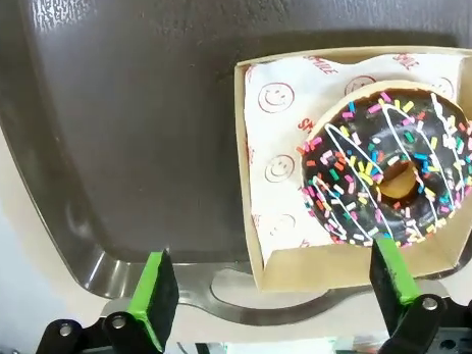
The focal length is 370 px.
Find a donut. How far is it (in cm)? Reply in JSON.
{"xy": [392, 131], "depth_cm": 16.0}
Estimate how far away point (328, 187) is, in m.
0.172
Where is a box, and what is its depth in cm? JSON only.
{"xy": [315, 268], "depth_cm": 22.3}
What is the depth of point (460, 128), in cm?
16.3
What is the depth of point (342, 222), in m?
0.181
